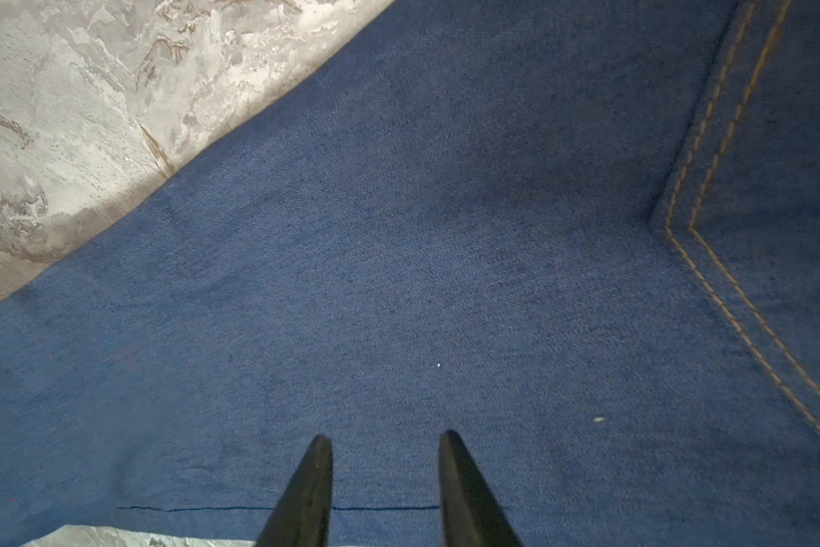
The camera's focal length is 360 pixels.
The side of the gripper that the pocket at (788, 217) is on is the right.
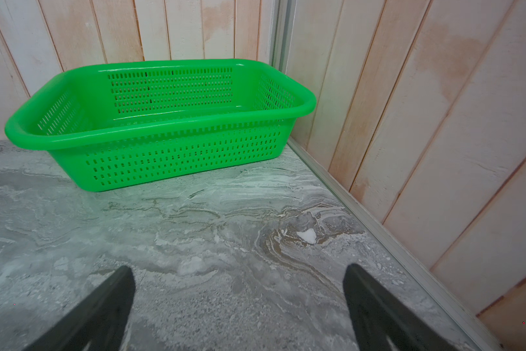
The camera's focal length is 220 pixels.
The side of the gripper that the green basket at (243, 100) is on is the right.
